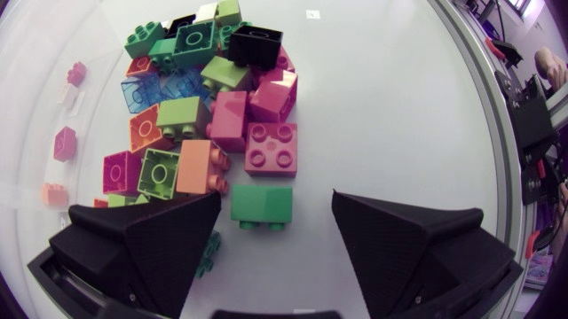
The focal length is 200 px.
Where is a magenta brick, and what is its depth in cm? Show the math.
Pixel: (271, 154)
Edge pixels: (271, 123), (271, 175)
Apparent size = 175 - 123 = 52 px
Real size ~ 3.2 cm
Distance = focal length * real size / apparent size = 200 * 3.2 / 52 = 12.3 cm
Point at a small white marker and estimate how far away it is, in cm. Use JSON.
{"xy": [312, 13], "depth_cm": 19.0}
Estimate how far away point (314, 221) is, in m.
0.12
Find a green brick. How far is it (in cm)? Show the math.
Pixel: (261, 203)
Edge pixels: (231, 206), (291, 209)
Apparent size = sqrt((291 - 231)**2 + (209 - 206)**2) = 60 px
Real size ~ 3.1 cm
Distance = focal length * real size / apparent size = 200 * 3.1 / 60 = 10.3 cm
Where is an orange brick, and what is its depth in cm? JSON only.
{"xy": [204, 164], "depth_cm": 10.8}
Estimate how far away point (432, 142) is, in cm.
13.5
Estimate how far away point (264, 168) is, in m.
0.12
